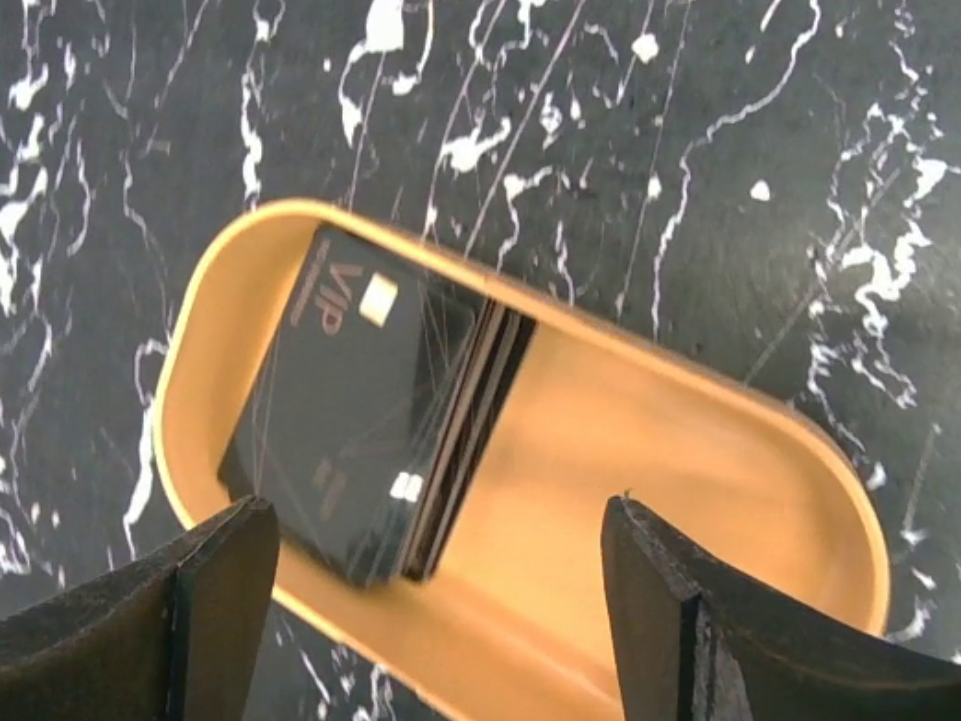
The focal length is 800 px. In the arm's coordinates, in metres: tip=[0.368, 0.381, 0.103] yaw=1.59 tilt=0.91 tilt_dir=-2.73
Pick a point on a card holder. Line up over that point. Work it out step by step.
Card holder: pixel (396, 350)
Going straight down, the gripper lands at: (572, 471)
Offset right in the picture ≈ -0.039 m
Offset up in the picture ≈ 0.033 m
Picture right, in the arm's axes = (cos(yaw), sin(yaw)) = (cos(1.59), sin(1.59)) = (-0.019, 1.000)
Picture up, in the arm's axes = (-sin(yaw), cos(yaw)) = (-1.000, -0.019)
Move = offset right × picture right + offset up × picture up = -0.039 × (-0.019, 1.000) + 0.033 × (-1.000, -0.019) = (-0.032, -0.040) m
New position = tip + move = (0.368, 0.381) + (-0.032, -0.040) = (0.336, 0.341) m
Length of the move = √((-0.032)² + (-0.040)²) = 0.051 m
Lined up before moving (within 0.02 m)? 0.051 ≥ 0.02, so no
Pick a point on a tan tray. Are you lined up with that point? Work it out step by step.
Tan tray: pixel (623, 422)
Going straight down, the gripper lands at: (572, 471)
Offset right in the picture ≈ 0.014 m
Offset up in the picture ≈ 0.014 m
Picture right, in the arm's axes = (cos(yaw), sin(yaw)) = (cos(1.59), sin(1.59)) = (-0.019, 1.000)
Picture up, in the arm's axes = (-sin(yaw), cos(yaw)) = (-1.000, -0.019)
Move = offset right × picture right + offset up × picture up = 0.014 × (-0.019, 1.000) + 0.014 × (-1.000, -0.019) = (-0.014, 0.014) m
New position = tip + move = (0.368, 0.381) + (-0.014, 0.014) = (0.354, 0.395) m
Length of the move = √((-0.014)² + 0.014²) = 0.01980 m
Lined up (within 0.02 m)? 0.01980 < 0.02, so yes
